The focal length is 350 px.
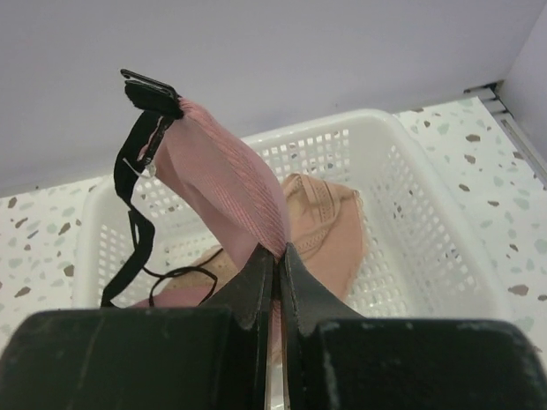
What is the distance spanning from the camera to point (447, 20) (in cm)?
43.7

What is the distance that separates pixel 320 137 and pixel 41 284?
391 mm

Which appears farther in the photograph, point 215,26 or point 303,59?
point 303,59

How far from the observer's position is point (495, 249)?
388 mm

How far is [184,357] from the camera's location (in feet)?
0.104

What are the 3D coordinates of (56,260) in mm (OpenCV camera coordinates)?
(-284, 73, 454)

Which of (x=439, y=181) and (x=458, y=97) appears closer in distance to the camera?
(x=439, y=181)

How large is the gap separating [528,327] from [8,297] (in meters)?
0.595

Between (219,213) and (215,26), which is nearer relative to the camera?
(219,213)

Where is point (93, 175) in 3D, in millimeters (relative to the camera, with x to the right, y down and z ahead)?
(-274, -44, 530)

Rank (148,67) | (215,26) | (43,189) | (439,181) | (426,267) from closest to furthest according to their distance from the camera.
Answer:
1. (439,181)
2. (426,267)
3. (215,26)
4. (148,67)
5. (43,189)

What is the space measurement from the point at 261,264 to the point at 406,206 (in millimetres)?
297

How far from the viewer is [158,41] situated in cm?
40.0

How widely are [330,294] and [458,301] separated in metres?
0.269

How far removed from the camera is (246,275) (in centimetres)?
10.6

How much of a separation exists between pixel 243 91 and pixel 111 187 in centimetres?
21.6

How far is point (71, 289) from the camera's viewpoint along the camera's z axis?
42.7 cm

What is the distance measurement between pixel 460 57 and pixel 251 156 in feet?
1.567

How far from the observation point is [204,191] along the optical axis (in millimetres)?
158

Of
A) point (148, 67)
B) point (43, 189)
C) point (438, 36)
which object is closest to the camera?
point (148, 67)

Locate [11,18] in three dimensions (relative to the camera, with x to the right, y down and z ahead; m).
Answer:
(-0.267, -0.190, 0.358)

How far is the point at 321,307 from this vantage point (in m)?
0.080

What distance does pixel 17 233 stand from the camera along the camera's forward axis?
486 millimetres
